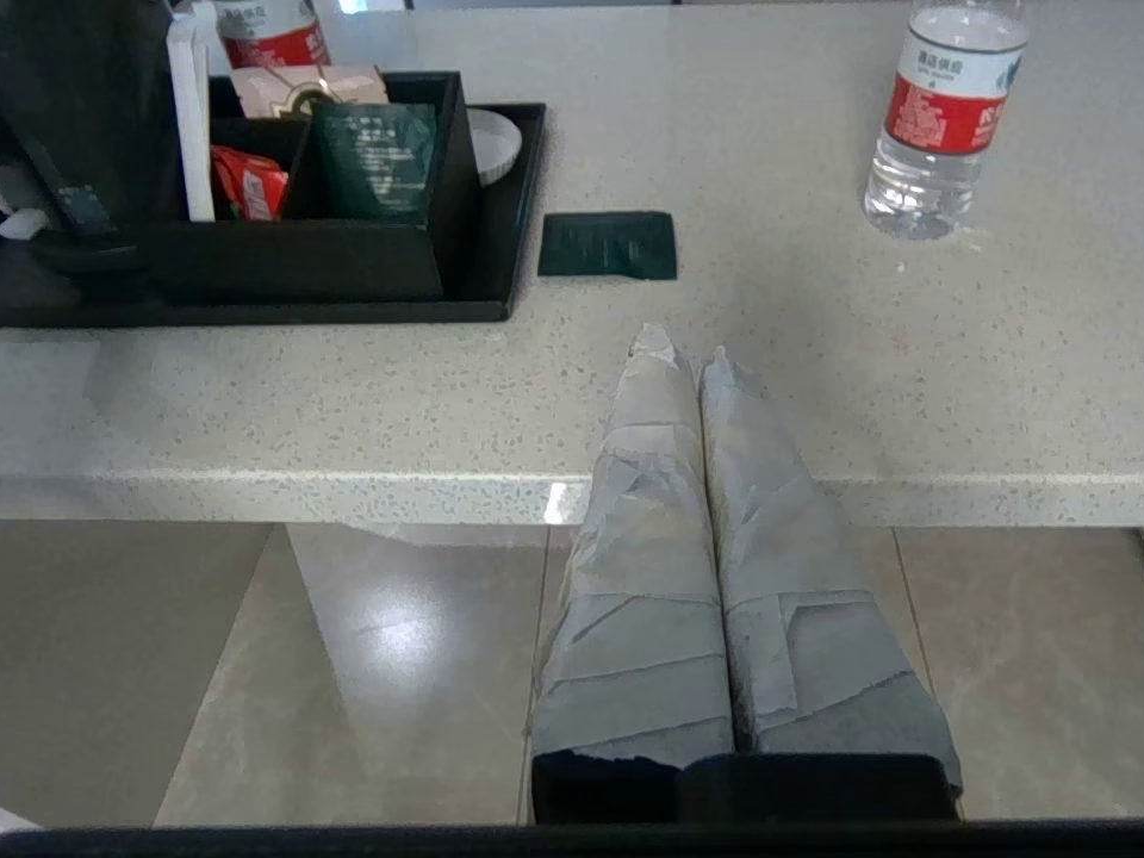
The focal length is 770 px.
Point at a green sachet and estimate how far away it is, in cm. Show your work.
Pixel: (608, 244)
Edges: (540, 246), (676, 246)
Apparent span = 676 - 540 = 136 px
Actual span ~ 8.1 cm
Distance = focal length * actual span / apparent span = 770 * 8.1 / 136 = 45.9 cm
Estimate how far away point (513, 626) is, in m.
1.271
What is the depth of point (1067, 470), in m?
0.353
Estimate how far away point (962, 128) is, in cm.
41.2
